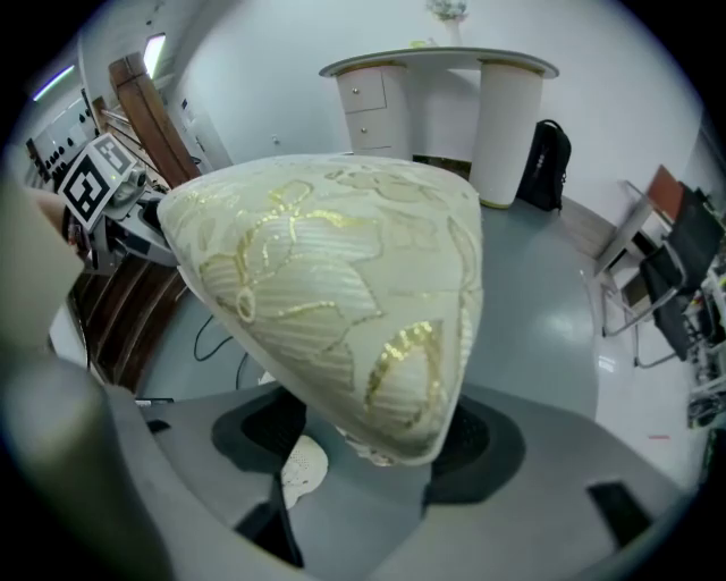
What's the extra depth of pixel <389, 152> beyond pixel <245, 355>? 30.2 centimeters
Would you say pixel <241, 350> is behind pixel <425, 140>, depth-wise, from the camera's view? nope
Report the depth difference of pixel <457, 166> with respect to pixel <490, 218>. 31.0 centimeters
